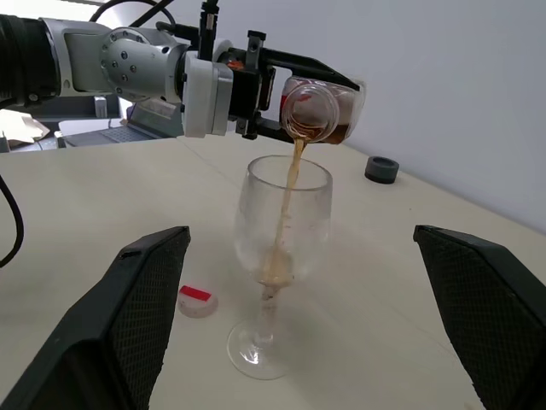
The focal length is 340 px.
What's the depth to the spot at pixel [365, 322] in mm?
Close to 348 mm.
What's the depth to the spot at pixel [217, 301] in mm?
Close to 346 mm.
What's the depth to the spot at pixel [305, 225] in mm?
Close to 235 mm.
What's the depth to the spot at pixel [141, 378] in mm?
Close to 67 mm.
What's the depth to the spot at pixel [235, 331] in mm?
Close to 319 mm.
